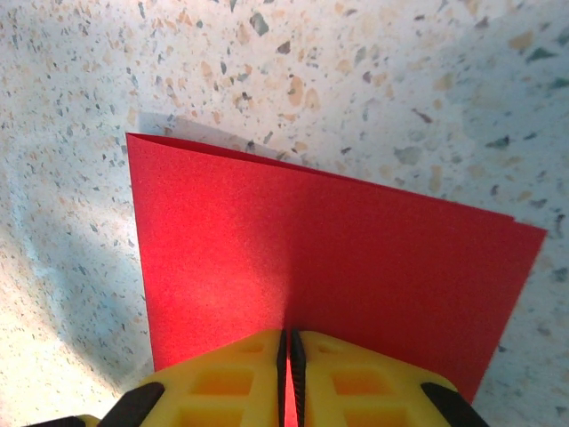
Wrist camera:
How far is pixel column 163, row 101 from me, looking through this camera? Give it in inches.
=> 3.6in
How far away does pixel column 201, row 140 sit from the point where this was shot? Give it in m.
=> 0.089m
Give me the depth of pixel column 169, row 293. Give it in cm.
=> 11.0cm
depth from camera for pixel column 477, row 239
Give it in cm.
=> 6.1cm
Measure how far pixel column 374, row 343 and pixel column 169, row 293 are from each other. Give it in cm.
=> 6.5cm
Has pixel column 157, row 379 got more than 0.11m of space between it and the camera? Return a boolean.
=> False
